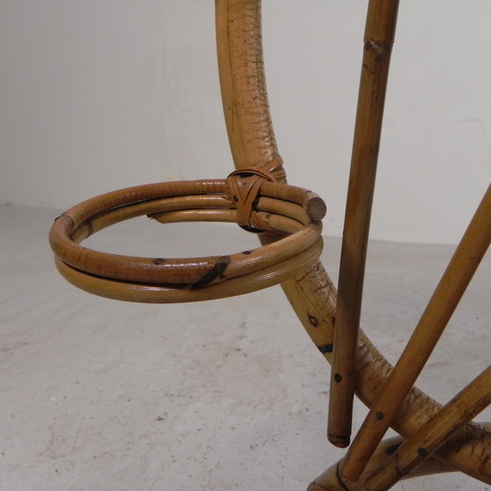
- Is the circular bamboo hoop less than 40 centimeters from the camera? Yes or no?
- No.
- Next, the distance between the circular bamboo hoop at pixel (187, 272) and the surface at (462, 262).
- About 19.0 centimeters.
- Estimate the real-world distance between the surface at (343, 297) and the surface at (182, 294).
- About 17.4 centimeters.
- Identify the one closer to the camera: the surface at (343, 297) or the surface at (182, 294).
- The surface at (182, 294).
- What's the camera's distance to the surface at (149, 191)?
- About 74.6 centimeters.
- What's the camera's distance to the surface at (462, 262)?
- About 66.1 centimeters.
